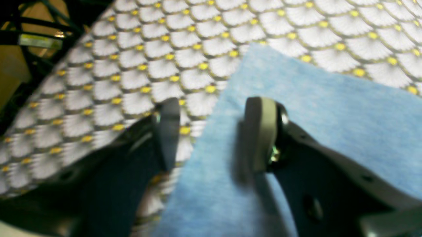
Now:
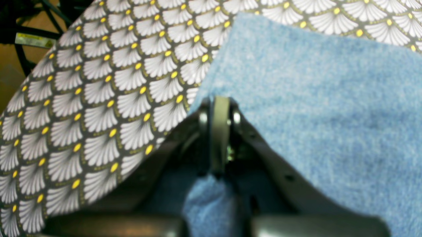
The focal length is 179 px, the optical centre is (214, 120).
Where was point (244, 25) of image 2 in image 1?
[256, 55]
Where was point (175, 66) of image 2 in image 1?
[186, 93]
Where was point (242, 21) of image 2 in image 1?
[254, 51]
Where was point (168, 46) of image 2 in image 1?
[176, 70]
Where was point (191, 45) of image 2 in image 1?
[201, 71]
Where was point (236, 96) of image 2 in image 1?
hidden
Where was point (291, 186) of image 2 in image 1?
on the gripper
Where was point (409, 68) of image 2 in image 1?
[408, 112]
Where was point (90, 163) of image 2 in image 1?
hidden
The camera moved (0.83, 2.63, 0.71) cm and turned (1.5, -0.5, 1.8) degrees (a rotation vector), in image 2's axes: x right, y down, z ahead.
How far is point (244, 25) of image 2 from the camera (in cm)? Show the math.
Match in image 1: (256, 55)
Lens distortion: small
Corrected for the turn = (256, 55) rotated by (-1.5, 0.5, -1.8) degrees = (255, 59)
Shift in y = 59 - 25 = 34 px
Pixels from centre = 59 - 120 = -61 px
Depth = (focal length · move down - pixels from centre · move ahead) / shift = (179 · 2.63 - (-61) · 0.71) / 34 = (470.77 - (-43.31)) / 34 = 514.08 / 34 = 15.1 cm
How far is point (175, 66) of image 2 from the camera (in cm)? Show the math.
Match in image 1: (186, 93)
Lens distortion: small
Corrected for the turn = (186, 93) rotated by (-1.5, 0.5, -1.8) degrees = (187, 99)
Shift in y = 99 - 66 = 33 px
Pixels from centre = 99 - 120 = -21 px
Depth = (focal length · move down - pixels from centre · move ahead) / shift = (179 · 2.63 - (-21) · 0.71) / 33 = (470.77 - (-14.91)) / 33 = 485.68 / 33 = 14.7 cm
